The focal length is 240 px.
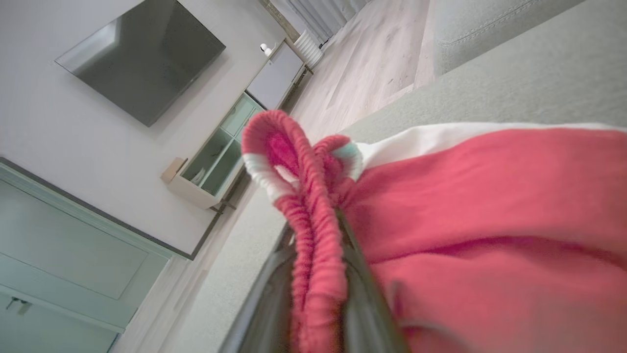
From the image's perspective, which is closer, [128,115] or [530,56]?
[530,56]

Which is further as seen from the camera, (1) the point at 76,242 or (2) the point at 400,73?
(1) the point at 76,242

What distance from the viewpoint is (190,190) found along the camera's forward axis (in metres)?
1.916

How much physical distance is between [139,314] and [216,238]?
1.355 metres

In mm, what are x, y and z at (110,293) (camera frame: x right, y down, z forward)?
(-1863, 895, 2143)

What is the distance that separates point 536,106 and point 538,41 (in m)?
0.088

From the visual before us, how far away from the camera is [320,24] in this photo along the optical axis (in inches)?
134.50

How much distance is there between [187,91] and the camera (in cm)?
218.3

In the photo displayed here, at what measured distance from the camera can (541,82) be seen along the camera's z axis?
0.158m

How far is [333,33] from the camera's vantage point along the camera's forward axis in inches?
135.42

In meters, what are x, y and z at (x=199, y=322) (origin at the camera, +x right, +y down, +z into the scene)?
(-0.180, 0.199, 0.374)

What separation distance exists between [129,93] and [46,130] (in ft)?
1.969

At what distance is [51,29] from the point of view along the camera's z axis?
1608 mm

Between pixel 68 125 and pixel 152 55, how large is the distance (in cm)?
85.5

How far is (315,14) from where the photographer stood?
3.325 m

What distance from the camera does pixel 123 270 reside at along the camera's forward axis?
222.0 cm

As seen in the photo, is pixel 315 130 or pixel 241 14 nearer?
pixel 315 130
